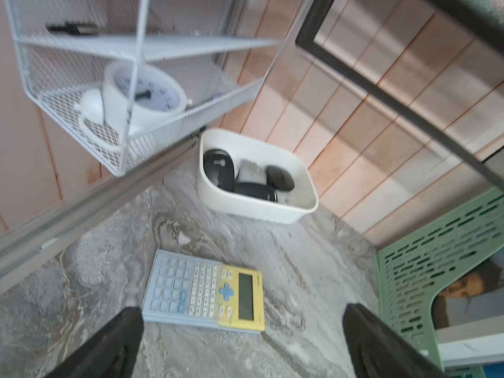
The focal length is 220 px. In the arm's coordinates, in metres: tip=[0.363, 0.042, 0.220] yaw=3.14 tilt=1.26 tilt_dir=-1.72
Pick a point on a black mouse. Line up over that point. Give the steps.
Black mouse: pixel (218, 168)
Where the gripper would land: (167, 368)
Offset right in the picture: about 0.020 m
Offset up in the picture: about 0.258 m
Picture right, in the arm's axes = (cos(yaw), sin(yaw)) = (cos(3.14), sin(3.14)) = (-1.000, 0.002)
Picture up, in the arm's axes = (-sin(yaw), cos(yaw)) = (-0.002, -1.000)
Move = offset right * picture right + offset up * picture up = 0.020 * (-1.000, 0.002) + 0.258 * (-0.002, -1.000) = (-0.021, -0.258) m
New position = tip + move = (0.363, 0.042) + (-0.021, -0.258) = (0.342, -0.216) m
Distance to move = sqrt((-0.021)^2 + (-0.258)^2) = 0.259 m
Lined up already (within 0.02 m)? 0.259 >= 0.02, so no
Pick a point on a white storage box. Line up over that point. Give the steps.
White storage box: pixel (250, 209)
Where the gripper would land: (167, 368)
Offset right in the picture: about 0.093 m
Offset up in the picture: about 0.214 m
Picture right, in the arm's axes = (cos(yaw), sin(yaw)) = (cos(3.14), sin(3.14)) = (-1.000, 0.002)
Picture up, in the arm's axes = (-sin(yaw), cos(yaw)) = (-0.002, -1.000)
Move = offset right * picture right + offset up * picture up = 0.093 * (-1.000, 0.002) + 0.214 * (-0.002, -1.000) = (-0.093, -0.214) m
New position = tip + move = (0.363, 0.042) + (-0.093, -0.214) = (0.270, -0.172) m
Distance to move = sqrt((-0.093)^2 + (-0.214)^2) = 0.233 m
Lined up already (within 0.02 m)? 0.233 >= 0.02, so no
